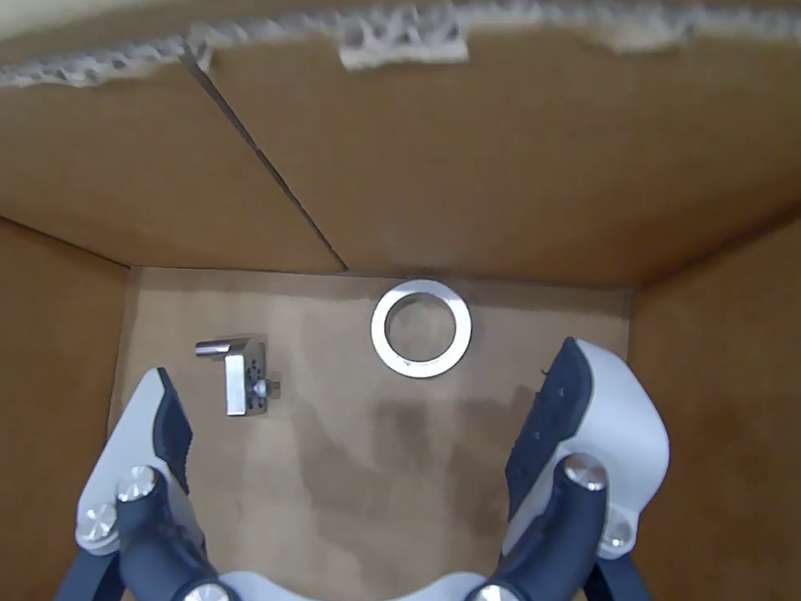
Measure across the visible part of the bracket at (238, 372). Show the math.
Actual size ≈ 4.3 cm
Edge pixels: (227, 338), (252, 414)
Size in the image = √((252 - 227)² + (414 - 338)²) = 80 px
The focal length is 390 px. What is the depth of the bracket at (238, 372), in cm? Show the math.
Depth = focal length · actual size / size in the image = 390 · 4.3 / 80 = 21.0 cm
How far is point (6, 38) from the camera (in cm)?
7.4
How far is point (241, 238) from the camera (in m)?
0.176
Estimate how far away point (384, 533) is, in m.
0.203
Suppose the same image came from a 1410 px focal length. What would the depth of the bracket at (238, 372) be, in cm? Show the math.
Depth = focal length · actual size / size in the image = 1410 · 4.3 / 80 = 75.8 cm
